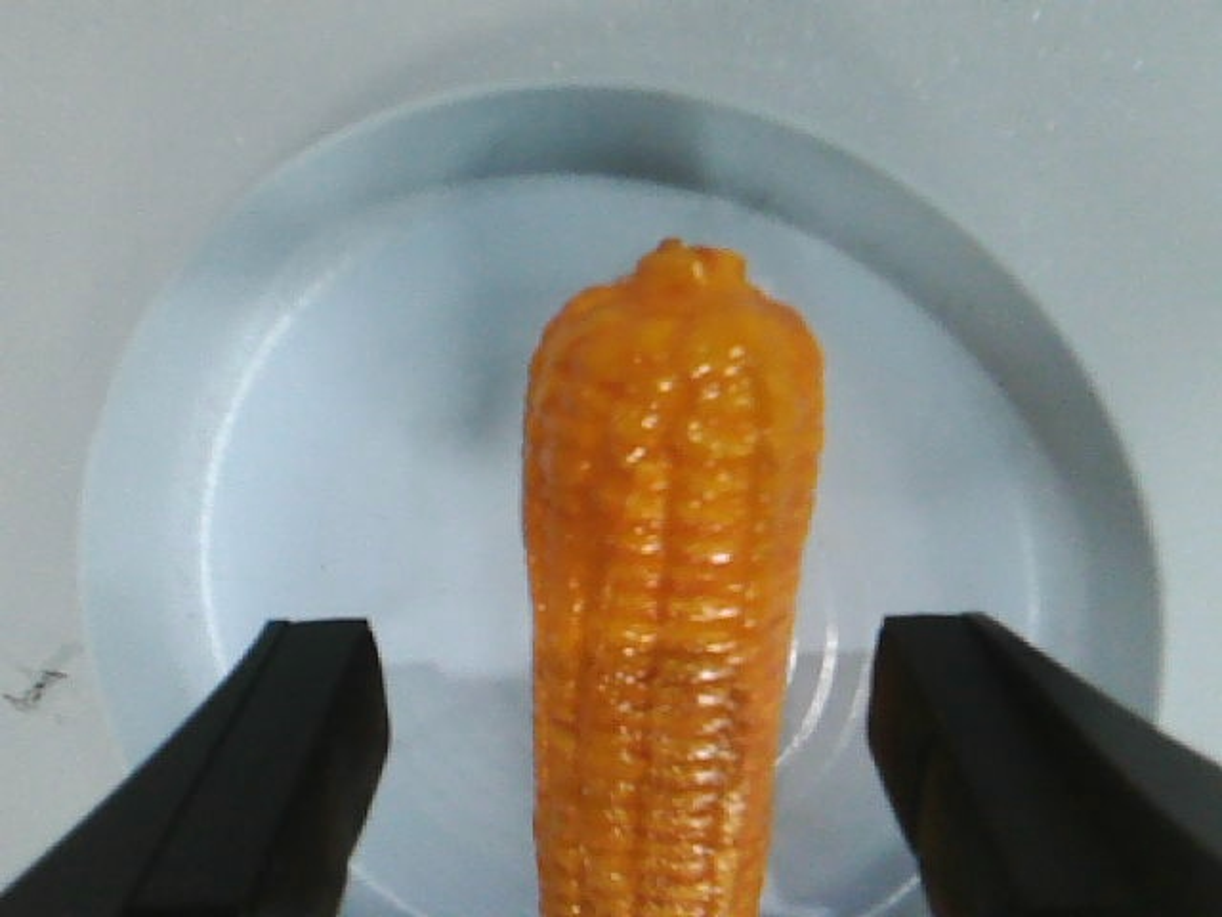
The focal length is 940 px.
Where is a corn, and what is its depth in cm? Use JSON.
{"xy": [676, 383], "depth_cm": 11.5}
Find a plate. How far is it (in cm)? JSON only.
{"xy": [308, 444], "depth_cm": 17.8}
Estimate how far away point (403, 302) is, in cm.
16.8
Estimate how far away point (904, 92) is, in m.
0.147
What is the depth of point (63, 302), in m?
0.183
